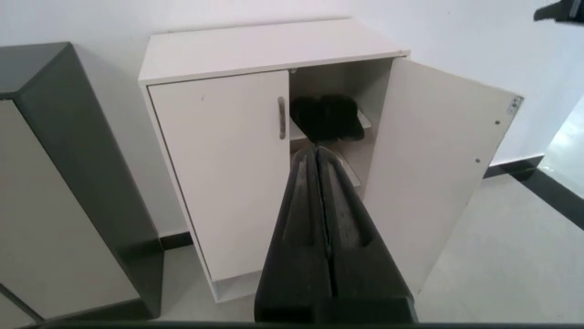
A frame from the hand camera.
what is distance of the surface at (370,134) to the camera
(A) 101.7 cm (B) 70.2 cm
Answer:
B
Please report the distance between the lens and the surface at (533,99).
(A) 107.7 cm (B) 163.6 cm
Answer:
A
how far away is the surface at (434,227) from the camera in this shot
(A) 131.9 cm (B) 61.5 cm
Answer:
B
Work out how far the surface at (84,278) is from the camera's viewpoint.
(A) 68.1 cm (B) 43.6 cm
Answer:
A
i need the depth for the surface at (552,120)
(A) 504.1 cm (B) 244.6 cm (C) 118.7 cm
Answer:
C
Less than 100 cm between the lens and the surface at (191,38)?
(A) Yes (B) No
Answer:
A
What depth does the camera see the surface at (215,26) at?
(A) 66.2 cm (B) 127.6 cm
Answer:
A
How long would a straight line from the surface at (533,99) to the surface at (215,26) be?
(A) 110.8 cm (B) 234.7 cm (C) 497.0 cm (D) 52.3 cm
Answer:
A
